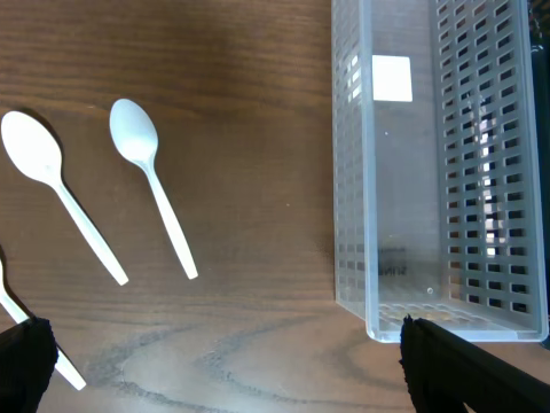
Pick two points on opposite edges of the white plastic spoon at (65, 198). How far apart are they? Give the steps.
Actual size ≈ 17.0 cm
Opposite edges: (8, 112), (122, 283)
Size in the image = √((122 − 8)² + (283 − 112)²) = 206 px
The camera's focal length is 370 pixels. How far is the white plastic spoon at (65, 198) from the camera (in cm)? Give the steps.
Depth = focal length × actual size ÷ size in the image = 370 × 17.0 ÷ 206 = 30.5 cm
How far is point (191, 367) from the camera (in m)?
0.311
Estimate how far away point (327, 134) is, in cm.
34.4
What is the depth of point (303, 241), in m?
0.332
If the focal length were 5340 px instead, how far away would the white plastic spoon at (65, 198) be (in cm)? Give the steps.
Depth = focal length × actual size ÷ size in the image = 5340 × 17.0 ÷ 206 = 440.7 cm
